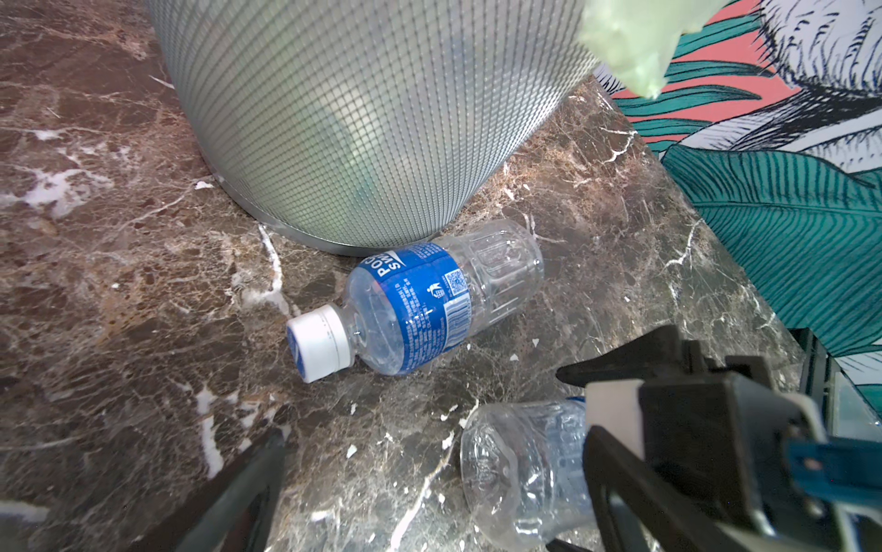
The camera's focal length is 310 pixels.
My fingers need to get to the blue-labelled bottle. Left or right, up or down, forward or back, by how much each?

Left 0.3 cm, up 0.6 cm and forward 7.2 cm.

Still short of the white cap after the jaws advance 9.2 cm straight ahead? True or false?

False.

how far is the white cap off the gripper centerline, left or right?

Left 5.2 cm.

